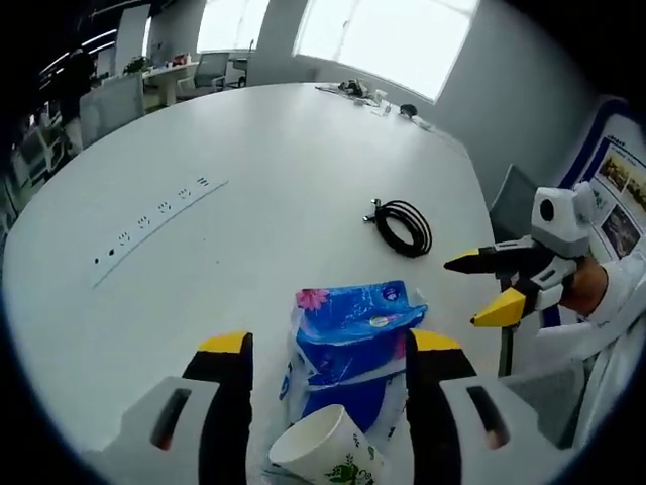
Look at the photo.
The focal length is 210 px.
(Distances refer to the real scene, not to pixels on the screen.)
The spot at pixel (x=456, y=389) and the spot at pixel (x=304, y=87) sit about 135.6 centimeters from each other.
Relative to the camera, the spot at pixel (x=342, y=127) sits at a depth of 63.4 centimeters.
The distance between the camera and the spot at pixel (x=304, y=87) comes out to 100.6 centimeters.
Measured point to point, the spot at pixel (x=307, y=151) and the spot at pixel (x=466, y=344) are 49.4 centimeters apart.
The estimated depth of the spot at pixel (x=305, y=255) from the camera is 27.7 centimeters.
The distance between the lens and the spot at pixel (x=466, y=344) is 24.4 centimeters.
